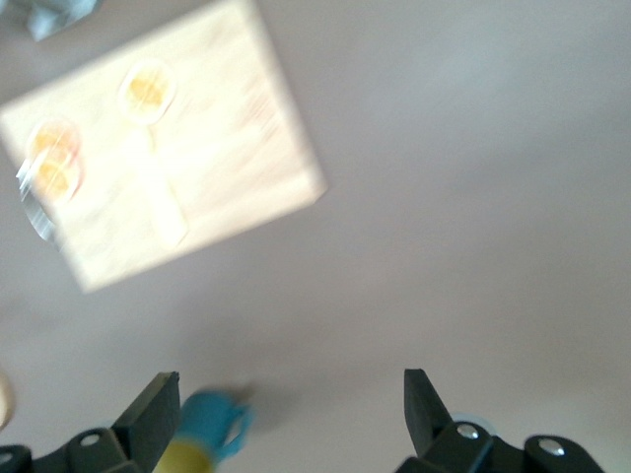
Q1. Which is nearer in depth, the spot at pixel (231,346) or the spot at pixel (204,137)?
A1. the spot at pixel (204,137)

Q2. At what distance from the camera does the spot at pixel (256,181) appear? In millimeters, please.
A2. 452 mm

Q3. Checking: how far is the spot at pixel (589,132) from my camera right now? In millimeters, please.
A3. 428 mm

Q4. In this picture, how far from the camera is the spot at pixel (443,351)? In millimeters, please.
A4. 498 mm

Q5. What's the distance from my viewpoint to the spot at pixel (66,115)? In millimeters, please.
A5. 456 mm

